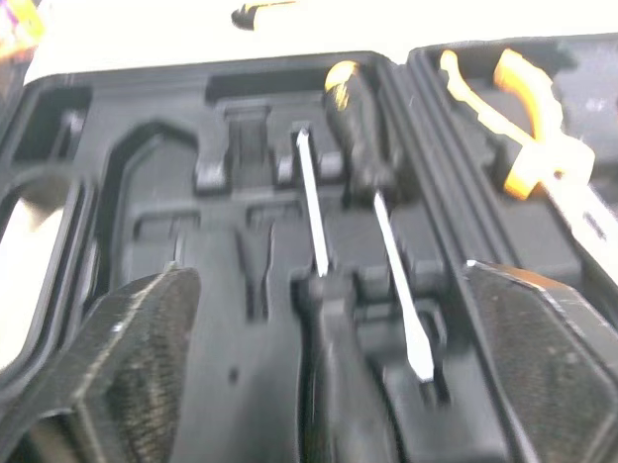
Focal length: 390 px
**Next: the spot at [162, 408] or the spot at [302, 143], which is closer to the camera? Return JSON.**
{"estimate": "spot at [162, 408]"}

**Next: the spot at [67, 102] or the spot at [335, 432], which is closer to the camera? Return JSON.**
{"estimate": "spot at [335, 432]"}

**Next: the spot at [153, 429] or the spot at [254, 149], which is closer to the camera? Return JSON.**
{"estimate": "spot at [153, 429]"}

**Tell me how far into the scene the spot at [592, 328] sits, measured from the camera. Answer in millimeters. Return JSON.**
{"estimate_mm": 62}

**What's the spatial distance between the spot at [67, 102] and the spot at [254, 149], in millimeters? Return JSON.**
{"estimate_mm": 102}

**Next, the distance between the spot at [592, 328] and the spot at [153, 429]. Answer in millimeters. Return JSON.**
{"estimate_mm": 74}

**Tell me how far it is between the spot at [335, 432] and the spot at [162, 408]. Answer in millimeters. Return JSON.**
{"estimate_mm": 57}

